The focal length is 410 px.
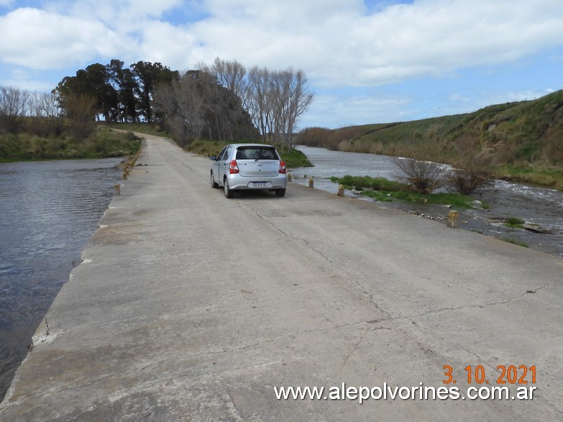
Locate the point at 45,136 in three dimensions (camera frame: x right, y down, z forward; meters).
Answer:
(-27.82, -8.74, 48.72)

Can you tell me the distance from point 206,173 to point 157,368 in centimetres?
1916

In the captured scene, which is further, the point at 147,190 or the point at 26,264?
the point at 147,190

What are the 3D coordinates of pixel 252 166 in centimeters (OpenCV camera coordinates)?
(-87, -131, 1214)

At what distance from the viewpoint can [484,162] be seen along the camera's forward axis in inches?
789

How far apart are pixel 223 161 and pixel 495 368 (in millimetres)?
11260

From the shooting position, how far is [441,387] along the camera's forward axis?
9.82 ft

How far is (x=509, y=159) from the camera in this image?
30.1 meters

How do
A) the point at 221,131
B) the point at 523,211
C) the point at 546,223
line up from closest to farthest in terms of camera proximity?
the point at 546,223
the point at 523,211
the point at 221,131

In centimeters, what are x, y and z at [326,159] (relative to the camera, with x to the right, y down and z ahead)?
(512, -586, 4744)

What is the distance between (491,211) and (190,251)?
11.8 m

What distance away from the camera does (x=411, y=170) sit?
17.2 metres

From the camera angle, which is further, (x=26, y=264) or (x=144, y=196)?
(x=144, y=196)

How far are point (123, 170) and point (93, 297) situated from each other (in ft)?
85.4

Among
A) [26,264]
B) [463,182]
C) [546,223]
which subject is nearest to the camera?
[26,264]

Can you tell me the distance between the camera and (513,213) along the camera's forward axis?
14.2m

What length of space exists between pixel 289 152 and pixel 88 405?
42.1 metres

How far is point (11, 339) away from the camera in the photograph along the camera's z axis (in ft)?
14.2

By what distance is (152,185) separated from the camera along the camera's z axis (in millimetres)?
16219

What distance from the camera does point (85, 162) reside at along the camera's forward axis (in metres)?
38.4

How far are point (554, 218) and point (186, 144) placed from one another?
2115 inches

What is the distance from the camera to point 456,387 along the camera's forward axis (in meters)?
2.98

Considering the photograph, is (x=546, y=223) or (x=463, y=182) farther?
(x=463, y=182)
